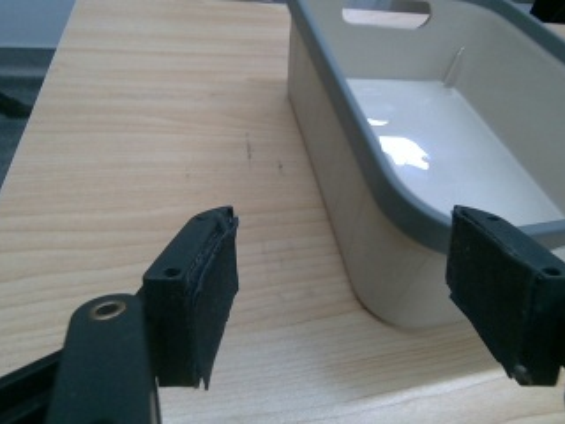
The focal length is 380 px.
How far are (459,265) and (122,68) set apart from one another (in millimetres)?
330

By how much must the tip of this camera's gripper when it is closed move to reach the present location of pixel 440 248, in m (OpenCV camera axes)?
(0.040, 0.007, 0.022)

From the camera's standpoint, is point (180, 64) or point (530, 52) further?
point (180, 64)

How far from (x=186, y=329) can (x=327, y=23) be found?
12.28 inches

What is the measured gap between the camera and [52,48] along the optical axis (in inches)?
51.69

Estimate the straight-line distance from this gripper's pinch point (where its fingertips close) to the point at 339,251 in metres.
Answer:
0.117

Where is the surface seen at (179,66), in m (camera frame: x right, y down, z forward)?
(-0.092, -0.130, 0.345)

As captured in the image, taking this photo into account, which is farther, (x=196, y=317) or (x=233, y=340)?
(x=233, y=340)

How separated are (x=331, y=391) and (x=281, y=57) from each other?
0.317m

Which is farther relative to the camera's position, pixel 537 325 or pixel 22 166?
pixel 22 166

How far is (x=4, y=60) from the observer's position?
1.303m

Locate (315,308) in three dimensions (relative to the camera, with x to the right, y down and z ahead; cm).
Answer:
(1.7, 5.1, 20.0)

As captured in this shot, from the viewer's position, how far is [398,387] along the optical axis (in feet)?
0.579

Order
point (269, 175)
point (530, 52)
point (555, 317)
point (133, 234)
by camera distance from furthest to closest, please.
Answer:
point (530, 52)
point (269, 175)
point (133, 234)
point (555, 317)

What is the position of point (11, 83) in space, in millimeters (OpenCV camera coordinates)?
(-871, -413, 1266)

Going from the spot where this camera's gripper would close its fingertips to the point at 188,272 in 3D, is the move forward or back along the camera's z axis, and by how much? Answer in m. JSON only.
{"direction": "back", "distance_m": 0.041}

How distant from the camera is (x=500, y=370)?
0.186 meters

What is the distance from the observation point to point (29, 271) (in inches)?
7.78

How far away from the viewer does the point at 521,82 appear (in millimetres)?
294

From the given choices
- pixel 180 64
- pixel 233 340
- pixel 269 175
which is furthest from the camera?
pixel 180 64

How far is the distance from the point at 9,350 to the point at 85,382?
15.4 cm

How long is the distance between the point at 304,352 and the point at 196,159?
15.0cm

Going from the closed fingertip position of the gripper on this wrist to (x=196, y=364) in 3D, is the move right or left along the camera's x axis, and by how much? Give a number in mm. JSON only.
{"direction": "left", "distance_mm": 32}

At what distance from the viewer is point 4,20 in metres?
1.235

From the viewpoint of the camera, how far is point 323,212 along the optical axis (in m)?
0.246

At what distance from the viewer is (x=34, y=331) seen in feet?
0.585

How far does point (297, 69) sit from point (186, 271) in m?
0.246
